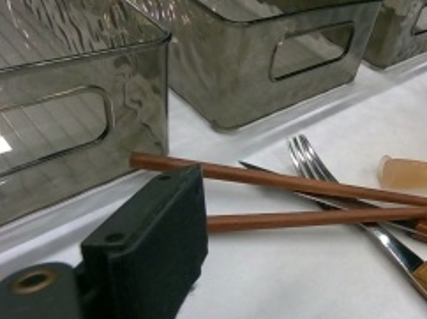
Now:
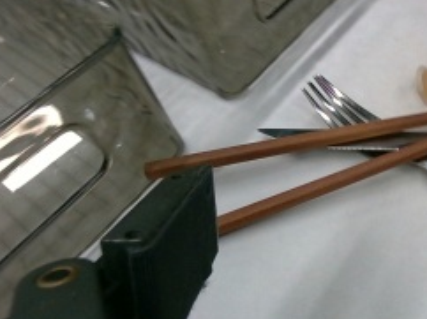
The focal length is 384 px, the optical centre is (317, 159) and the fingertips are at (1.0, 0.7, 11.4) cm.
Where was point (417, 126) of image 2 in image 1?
[371, 199]
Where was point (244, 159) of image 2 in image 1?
[222, 178]
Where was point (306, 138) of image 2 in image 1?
[280, 177]
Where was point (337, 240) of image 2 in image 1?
[281, 270]
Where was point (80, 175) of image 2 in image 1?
[76, 136]
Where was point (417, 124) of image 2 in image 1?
[371, 197]
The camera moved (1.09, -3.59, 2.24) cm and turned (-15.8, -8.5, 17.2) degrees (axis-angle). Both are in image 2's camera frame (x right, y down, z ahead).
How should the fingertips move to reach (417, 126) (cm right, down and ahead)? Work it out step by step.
In image 1: (371, 199)
Lens distortion: small
With the camera's turn undone = (371, 199) rotated by (15.8, 8.5, -17.2) degrees = (425, 66)
Shift in y = 66 - 126 = -60 px
Pixels from centre = 66 - 159 = -93 px
Depth = (focal length * move down - pixels from centre * move ahead) / shift = (384 * (-3.59) - (-93) * 2.24) / (-60) = (-1378.56 - (-208.32)) / (-60) = -1170.24 / (-60) = 19.5 cm
Right of the camera = (x - centre x) * depth / focal length = (417 - 317) * 19.5 / 384 = 5.1 cm
Down from the camera = (y - centre y) * depth / focal length = (126 - 159) * 19.5 / 384 = -1.7 cm
From the fingertips = (right, down, depth) - fingertips = (5.1, -1.7, 19.5) - (1.0, 0.7, 11.4) = (4.1, -2.4, 8.1) cm
Is that point where the fingertips would close? no
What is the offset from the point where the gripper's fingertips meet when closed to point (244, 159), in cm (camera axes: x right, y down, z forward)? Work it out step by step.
In image 1: (222, 178)
Lens distortion: small
With the camera's turn undone = (222, 178) rotated by (15.8, 8.5, -17.2) degrees = (273, 92)
Shift in y = 92 - 159 = -67 px
Pixels from centre = 92 - 159 = -67 px
Depth = (focal length * move down - pixels from centre * move ahead) / shift = (384 * (-3.59) - (-67) * 2.24) / (-67) = (-1378.56 - (-150.08)) / (-67) = -1228.48 / (-67) = 18.3 cm
Right of the camera = (x - centre x) * depth / focal length = (244 - 317) * 18.3 / 384 = -3.5 cm
Down from the camera = (y - centre y) * depth / focal length = (159 - 159) * 18.3 / 384 = 0.0 cm
From the fingertips = (right, down, depth) - fingertips = (-3.5, 0.0, 18.3) - (1.0, 0.7, 11.4) = (-4.5, -0.7, 6.9) cm
Is that point where the fingertips would close? no
